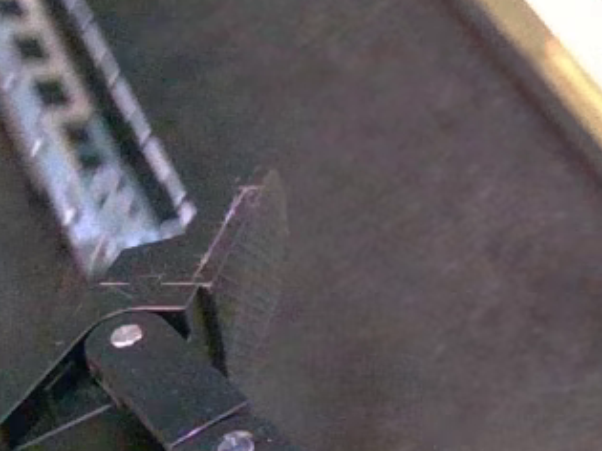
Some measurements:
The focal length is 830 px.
Operator: Pixel 451,148 is how far from the camera? (Unit: cm) Tell me briefly.
Robot: Estimated at 41.1 cm.
Operator: How far away does pixel 513,302 sit from the point where this was shot? (Unit: cm) Tell me briefly.
Robot: Estimated at 37.7 cm.
Operator: Which object, pixel 153,404 or pixel 494,289, has more distance to the camera? Tell me briefly.
Robot: Farther: pixel 494,289
Operator: Compute the norm of the vector from pixel 471,6 to pixel 329,58. (Unit: cm) Tell me briefly.
Robot: Estimated: 10.8 cm.
Operator: Judging from the image, how far is pixel 153,404 from pixel 320,157? (Unit: cm) Tell me briefly.
Robot: Approximately 28.0 cm.
Operator: What's the range from the camera to pixel 329,58? (Unit: cm) Tell me briefly.
Robot: Approximately 41.3 cm.
Operator: How far from the camera would you say pixel 320,157 is? (Unit: cm) Tell me briefly.
Robot: Looks like 37.6 cm.
